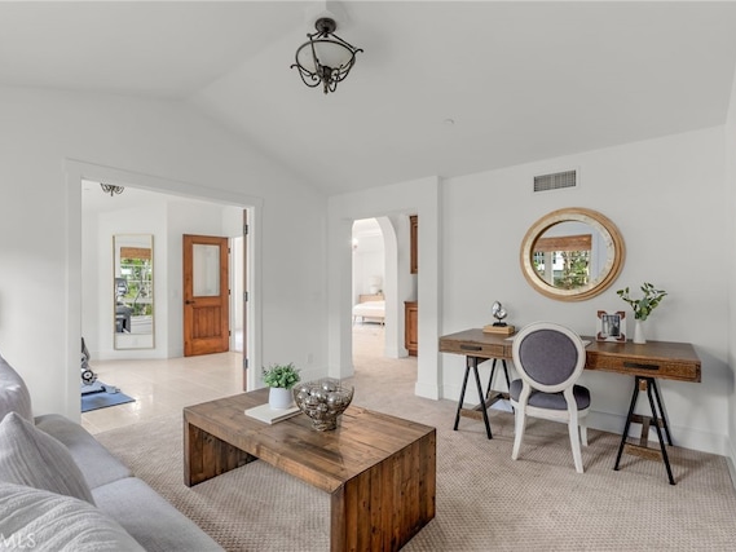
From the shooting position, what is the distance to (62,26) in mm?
2172

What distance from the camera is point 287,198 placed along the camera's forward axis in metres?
4.67

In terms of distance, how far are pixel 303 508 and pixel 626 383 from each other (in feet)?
8.94

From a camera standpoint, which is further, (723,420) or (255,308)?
(255,308)

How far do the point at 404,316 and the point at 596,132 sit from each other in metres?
3.98

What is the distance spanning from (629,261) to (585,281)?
35 cm

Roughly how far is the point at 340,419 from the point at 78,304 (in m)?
2.41

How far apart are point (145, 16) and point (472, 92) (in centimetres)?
221

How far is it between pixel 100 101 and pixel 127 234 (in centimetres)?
347

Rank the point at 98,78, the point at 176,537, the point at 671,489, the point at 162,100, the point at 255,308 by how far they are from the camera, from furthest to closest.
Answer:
the point at 255,308 → the point at 162,100 → the point at 98,78 → the point at 671,489 → the point at 176,537

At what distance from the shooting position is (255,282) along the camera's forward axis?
429 centimetres

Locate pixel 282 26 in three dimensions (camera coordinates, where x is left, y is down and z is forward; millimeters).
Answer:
(573, -1666, 2615)

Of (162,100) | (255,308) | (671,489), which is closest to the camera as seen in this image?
(671,489)

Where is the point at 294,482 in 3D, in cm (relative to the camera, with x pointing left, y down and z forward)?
(47, 132, 249)

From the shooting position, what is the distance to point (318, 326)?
5.04 metres

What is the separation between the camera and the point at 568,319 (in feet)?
11.6

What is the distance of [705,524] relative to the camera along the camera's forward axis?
2104mm

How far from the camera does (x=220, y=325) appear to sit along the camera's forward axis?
22.0 feet

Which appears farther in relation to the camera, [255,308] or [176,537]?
[255,308]

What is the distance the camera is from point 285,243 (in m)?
4.63

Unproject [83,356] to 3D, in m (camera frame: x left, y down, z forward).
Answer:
(3.10, 0.87, 4.20)

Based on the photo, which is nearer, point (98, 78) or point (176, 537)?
point (176, 537)

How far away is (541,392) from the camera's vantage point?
2.86 meters
